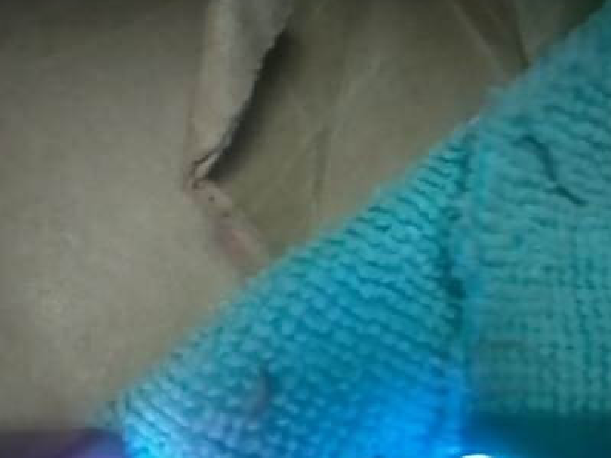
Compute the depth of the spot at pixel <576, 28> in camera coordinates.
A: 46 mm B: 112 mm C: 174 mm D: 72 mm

D

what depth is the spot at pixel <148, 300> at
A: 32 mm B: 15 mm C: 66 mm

C

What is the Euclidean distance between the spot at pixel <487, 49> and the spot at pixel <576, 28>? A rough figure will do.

12 mm

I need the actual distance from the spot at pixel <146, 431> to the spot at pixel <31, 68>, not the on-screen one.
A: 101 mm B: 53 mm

B

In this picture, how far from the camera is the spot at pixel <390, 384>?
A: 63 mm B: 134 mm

A

